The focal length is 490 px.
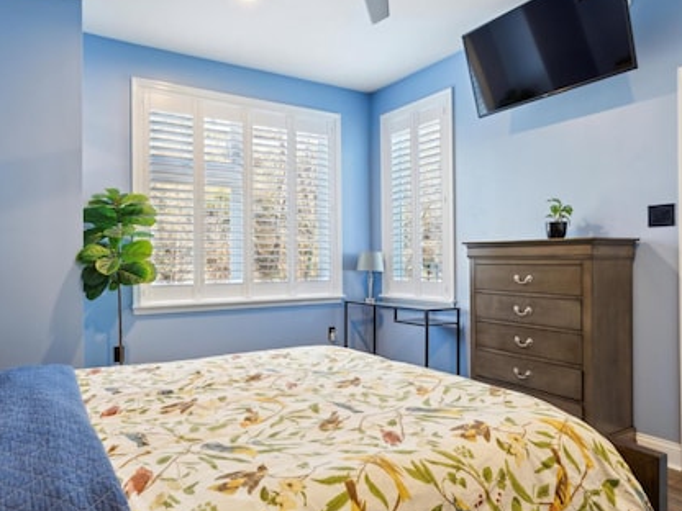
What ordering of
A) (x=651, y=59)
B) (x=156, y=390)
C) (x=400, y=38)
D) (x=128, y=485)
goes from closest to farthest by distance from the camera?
(x=128, y=485) → (x=156, y=390) → (x=651, y=59) → (x=400, y=38)

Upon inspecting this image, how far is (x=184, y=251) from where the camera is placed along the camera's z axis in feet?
13.0

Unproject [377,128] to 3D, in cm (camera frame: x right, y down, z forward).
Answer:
(34, -126, 508)

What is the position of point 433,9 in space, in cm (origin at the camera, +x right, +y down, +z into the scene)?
(60, -166, 351)

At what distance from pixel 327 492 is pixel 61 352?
8.72 ft

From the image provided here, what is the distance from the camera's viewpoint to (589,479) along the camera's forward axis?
4.47ft

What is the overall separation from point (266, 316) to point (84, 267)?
5.62ft

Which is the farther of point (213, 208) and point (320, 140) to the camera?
point (320, 140)

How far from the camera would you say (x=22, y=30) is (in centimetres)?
292

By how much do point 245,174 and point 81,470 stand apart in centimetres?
364

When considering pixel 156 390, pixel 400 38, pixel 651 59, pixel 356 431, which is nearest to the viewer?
pixel 356 431

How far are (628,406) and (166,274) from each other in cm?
328

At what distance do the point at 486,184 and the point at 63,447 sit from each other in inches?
144

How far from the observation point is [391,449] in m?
1.18

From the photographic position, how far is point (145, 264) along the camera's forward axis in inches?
128

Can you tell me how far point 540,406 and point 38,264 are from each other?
288 centimetres

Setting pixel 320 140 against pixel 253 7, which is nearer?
pixel 253 7

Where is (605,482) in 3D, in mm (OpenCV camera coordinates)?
(705, 616, 1389)

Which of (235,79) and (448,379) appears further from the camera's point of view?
(235,79)

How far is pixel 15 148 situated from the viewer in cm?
286

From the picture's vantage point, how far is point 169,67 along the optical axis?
13.0 ft

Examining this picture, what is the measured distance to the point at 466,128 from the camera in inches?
166

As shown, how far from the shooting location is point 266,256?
14.5ft
